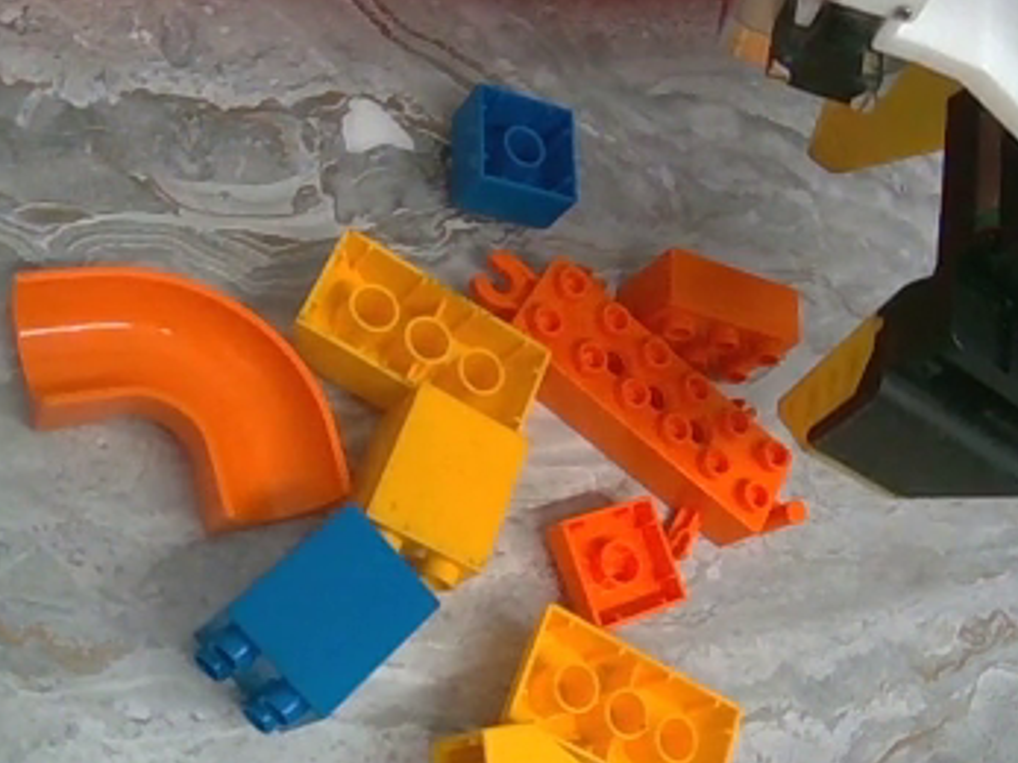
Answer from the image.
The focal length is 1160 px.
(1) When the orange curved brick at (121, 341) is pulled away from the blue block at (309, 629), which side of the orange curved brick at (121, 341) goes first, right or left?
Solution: Left
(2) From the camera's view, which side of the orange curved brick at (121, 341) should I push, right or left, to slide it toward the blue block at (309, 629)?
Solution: Left
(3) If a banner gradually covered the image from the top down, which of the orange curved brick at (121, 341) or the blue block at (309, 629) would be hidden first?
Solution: The orange curved brick
